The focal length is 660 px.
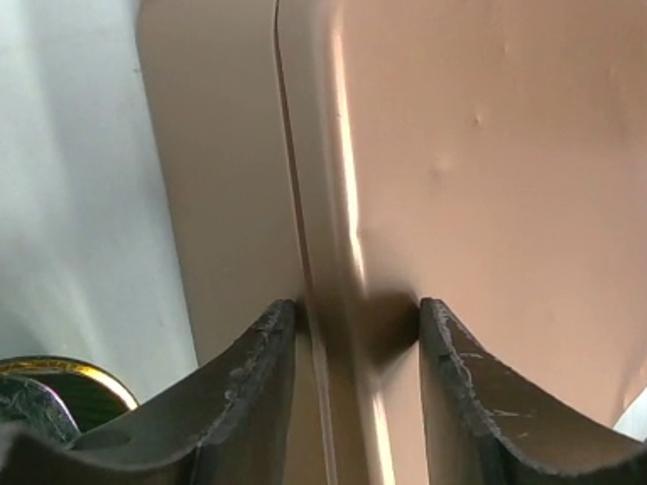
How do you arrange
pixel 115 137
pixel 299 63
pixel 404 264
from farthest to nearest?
pixel 115 137 → pixel 404 264 → pixel 299 63

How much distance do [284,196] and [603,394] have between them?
0.535 ft

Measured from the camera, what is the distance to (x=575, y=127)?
7.38 inches

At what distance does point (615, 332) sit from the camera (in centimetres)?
23.6

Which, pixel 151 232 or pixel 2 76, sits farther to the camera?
pixel 151 232

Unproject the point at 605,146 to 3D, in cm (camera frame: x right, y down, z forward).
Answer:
(8.9, -3.1, 20.3)

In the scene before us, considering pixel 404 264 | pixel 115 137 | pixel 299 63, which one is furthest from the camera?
pixel 115 137

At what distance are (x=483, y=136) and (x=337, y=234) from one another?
50 mm

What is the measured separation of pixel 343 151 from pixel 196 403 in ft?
0.18

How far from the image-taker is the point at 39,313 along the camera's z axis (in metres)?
0.16

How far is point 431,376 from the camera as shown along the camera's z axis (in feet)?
0.40

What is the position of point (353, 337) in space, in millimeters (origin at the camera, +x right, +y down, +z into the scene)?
(6, 19, 136)

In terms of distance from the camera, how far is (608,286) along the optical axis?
0.22 m

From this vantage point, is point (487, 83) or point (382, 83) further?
point (487, 83)

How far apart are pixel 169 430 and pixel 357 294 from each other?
61 millimetres

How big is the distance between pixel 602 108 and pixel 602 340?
0.08 meters

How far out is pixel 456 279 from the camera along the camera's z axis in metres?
0.16

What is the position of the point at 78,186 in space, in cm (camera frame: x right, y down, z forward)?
(-5.7, -1.3, 15.9)

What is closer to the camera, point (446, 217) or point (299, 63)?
point (299, 63)

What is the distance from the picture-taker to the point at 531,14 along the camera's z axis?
161mm

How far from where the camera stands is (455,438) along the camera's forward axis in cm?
9.1

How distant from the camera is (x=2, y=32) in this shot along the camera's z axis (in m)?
0.14

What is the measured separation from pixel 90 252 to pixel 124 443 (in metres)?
0.10
